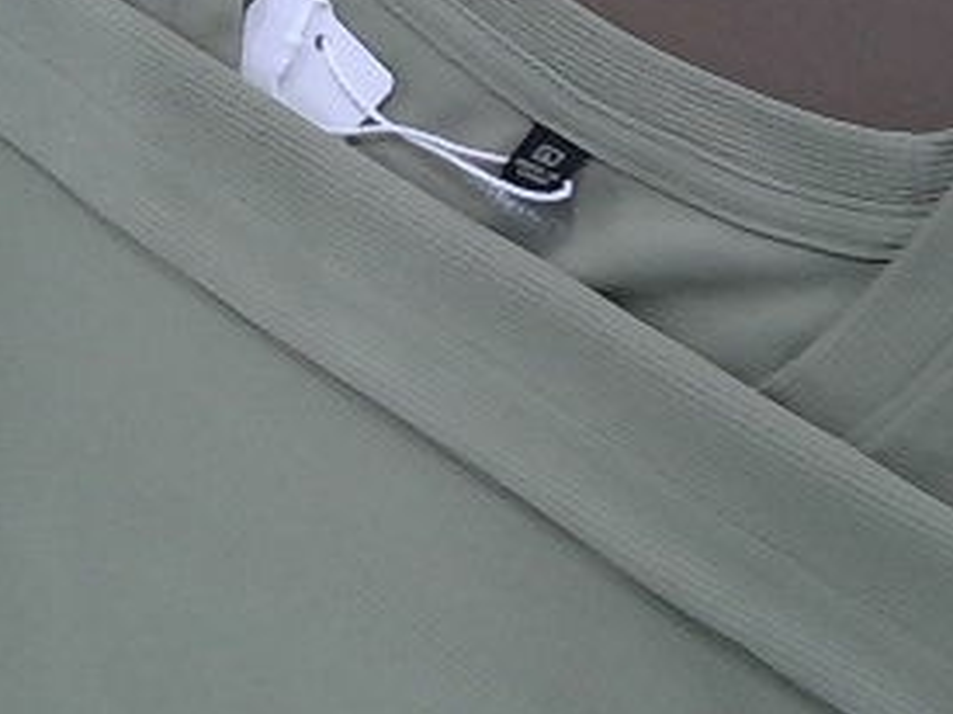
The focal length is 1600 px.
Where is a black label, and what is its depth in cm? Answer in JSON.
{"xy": [542, 161], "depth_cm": 34.5}
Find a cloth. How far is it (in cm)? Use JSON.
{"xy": [19, 528], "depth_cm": 38.0}
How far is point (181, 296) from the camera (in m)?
0.370
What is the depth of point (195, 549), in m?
0.366
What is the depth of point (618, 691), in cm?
33.7
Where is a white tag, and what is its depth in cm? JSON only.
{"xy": [285, 15], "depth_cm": 36.4}
